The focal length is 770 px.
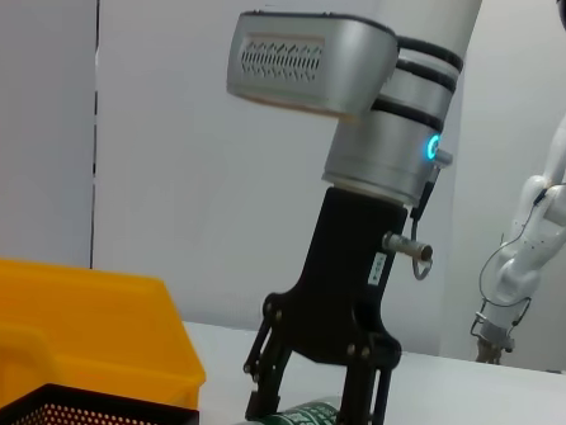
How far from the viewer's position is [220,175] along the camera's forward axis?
85.6cm

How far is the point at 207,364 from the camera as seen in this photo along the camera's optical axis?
2.321 ft

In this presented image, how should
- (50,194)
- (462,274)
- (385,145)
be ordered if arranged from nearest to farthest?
(385,145), (50,194), (462,274)

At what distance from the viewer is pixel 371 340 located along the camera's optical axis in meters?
0.413

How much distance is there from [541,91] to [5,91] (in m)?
2.127

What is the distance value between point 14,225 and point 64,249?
0.105 metres

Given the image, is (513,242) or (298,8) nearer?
(298,8)

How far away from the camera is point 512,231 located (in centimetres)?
212.6

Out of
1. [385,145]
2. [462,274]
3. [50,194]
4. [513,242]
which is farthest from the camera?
[462,274]

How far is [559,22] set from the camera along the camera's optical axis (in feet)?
8.147

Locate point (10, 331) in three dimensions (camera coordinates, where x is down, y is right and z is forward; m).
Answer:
(0.058, -0.132, 0.372)

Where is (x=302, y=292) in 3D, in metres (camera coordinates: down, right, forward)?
(0.046, 0.011, 0.440)

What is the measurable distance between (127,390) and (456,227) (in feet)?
7.280

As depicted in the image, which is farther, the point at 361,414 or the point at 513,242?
the point at 513,242

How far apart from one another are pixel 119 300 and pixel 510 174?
7.333 feet

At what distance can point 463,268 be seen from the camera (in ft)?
8.595

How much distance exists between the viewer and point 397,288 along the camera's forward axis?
32.93 inches

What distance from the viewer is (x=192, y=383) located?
0.484 m

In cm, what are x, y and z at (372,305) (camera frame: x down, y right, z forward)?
(5.1, 4.9, 42.8)

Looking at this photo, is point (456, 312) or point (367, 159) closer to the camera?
point (367, 159)

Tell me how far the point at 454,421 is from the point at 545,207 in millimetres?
1340

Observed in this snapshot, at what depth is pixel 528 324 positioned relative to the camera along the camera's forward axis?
8.424ft

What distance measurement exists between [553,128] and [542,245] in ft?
2.611
